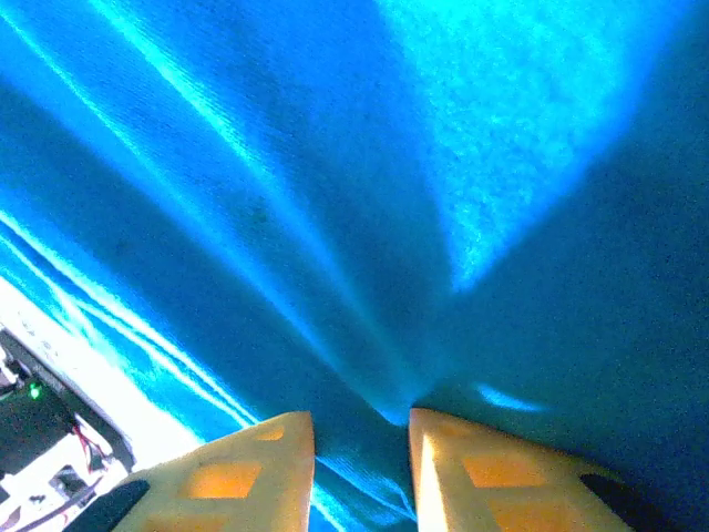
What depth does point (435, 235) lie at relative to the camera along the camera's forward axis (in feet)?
0.214

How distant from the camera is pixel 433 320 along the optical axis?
0.247 ft

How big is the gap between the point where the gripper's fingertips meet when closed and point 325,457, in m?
0.023

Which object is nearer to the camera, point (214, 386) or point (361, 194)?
point (361, 194)

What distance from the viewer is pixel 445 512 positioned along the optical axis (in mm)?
61

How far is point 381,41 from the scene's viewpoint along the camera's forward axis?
54mm

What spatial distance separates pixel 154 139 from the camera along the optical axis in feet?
0.294

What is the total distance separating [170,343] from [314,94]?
0.088m

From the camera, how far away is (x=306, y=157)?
0.070 metres

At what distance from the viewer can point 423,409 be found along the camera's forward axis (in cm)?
8.7

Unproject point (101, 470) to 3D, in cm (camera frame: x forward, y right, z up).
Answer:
(41.7, -25.0, -20.0)

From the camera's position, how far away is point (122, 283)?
12.1 centimetres

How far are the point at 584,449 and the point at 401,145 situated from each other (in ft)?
0.192

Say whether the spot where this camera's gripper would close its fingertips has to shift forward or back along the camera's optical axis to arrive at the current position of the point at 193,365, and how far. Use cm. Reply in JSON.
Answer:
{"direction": "forward", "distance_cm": 2.8}

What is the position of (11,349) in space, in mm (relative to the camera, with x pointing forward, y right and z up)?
(389, -315, -76)

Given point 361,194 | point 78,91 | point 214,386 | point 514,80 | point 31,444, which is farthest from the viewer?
point 31,444

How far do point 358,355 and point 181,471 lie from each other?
4.0 centimetres

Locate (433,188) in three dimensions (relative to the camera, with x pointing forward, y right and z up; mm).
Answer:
(61, 11, 11)

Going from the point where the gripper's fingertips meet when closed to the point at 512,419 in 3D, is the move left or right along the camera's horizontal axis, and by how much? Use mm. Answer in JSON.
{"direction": "right", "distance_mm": 27}

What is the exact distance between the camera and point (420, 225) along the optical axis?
66mm

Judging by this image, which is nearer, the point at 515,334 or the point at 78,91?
the point at 515,334

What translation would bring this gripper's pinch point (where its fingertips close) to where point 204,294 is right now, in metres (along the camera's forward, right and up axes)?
(0.017, -0.040, 0.028)

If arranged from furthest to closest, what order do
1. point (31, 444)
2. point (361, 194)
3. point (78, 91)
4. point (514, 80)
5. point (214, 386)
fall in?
point (31, 444), point (214, 386), point (78, 91), point (361, 194), point (514, 80)

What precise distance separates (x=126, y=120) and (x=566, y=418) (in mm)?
102

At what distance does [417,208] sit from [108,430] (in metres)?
0.393

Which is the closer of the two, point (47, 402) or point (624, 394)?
point (624, 394)
